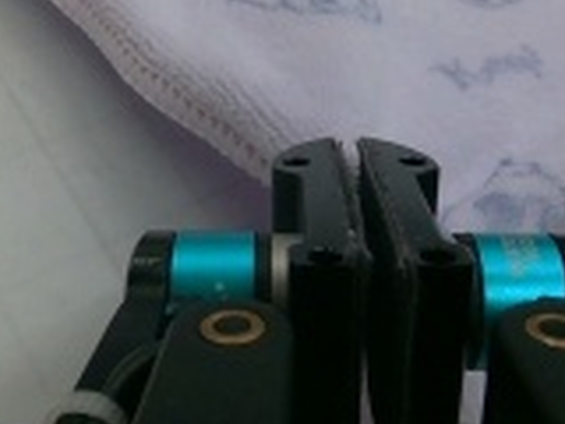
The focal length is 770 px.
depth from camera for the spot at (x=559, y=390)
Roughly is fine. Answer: 0.07 meters
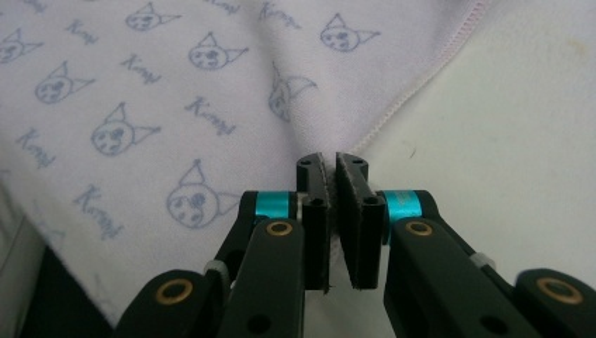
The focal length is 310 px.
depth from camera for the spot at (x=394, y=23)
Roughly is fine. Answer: 0.16 meters
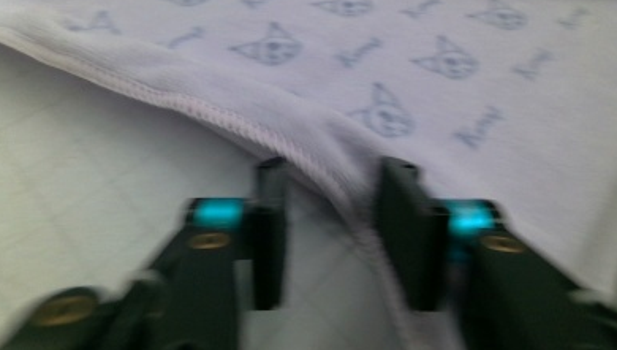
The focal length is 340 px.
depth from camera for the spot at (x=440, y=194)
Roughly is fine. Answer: 0.10 meters
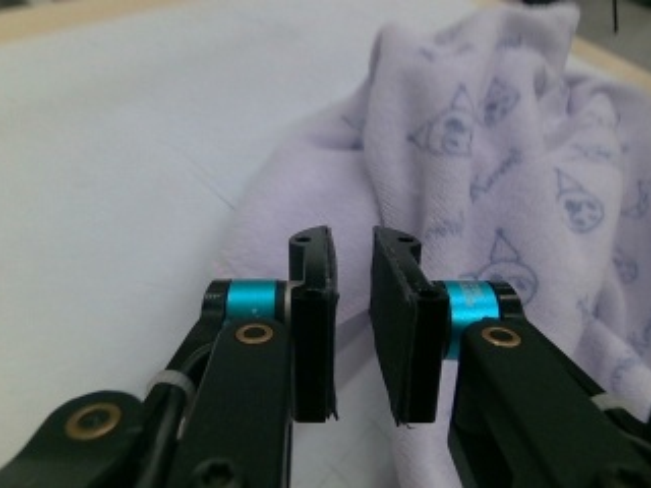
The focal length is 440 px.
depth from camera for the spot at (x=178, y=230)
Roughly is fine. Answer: 0.18 meters
